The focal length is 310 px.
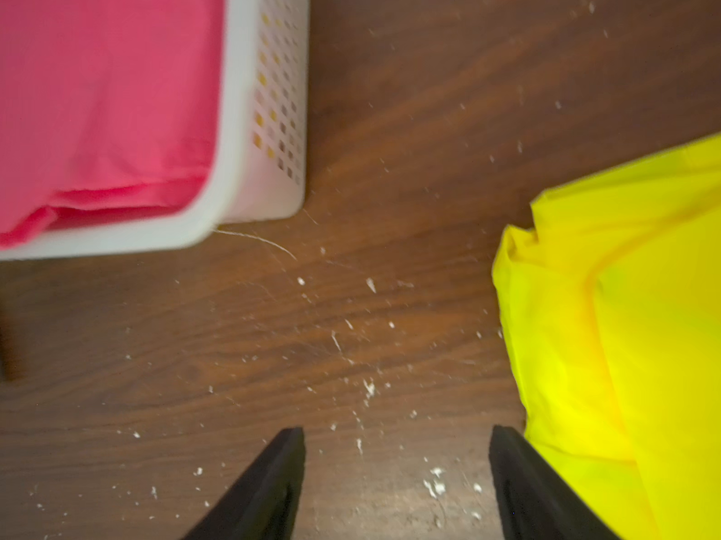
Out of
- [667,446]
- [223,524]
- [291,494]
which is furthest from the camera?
[667,446]

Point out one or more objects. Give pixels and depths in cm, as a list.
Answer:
- yellow folded raincoat [667, 328]: 12.9 cm
- white perforated basket [264, 139]: 16.9 cm
- pink folded raincoat [66, 101]: 17.4 cm

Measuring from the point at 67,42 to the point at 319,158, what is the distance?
0.487 feet

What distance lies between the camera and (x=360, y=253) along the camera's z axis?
8.75 inches

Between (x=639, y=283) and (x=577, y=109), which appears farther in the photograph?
(x=577, y=109)

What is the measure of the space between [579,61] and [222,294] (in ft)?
0.98

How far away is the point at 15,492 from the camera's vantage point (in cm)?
35.5

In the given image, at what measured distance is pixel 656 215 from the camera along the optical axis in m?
0.14

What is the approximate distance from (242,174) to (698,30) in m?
0.25

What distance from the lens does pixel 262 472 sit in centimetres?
7.2

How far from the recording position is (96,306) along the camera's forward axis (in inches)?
13.04

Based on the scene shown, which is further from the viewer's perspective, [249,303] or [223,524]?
[249,303]

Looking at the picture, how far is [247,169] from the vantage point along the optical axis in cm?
14.1

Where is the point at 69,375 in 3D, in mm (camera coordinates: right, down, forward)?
(-306, 104, 339)

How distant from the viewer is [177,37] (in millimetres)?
166

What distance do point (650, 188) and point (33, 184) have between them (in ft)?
1.06

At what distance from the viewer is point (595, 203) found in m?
0.16

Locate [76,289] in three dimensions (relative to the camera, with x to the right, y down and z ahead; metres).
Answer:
(-0.305, 0.019, 0.347)
